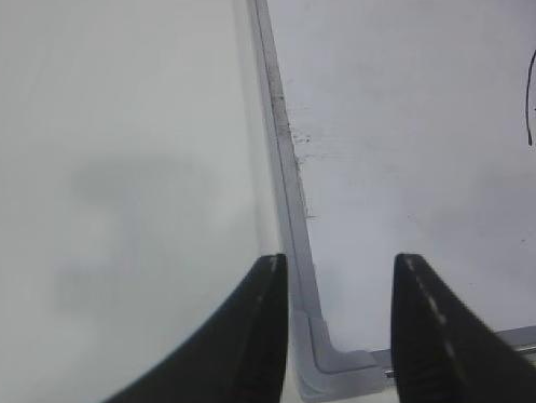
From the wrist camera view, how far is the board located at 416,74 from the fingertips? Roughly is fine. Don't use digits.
Fourteen inches.
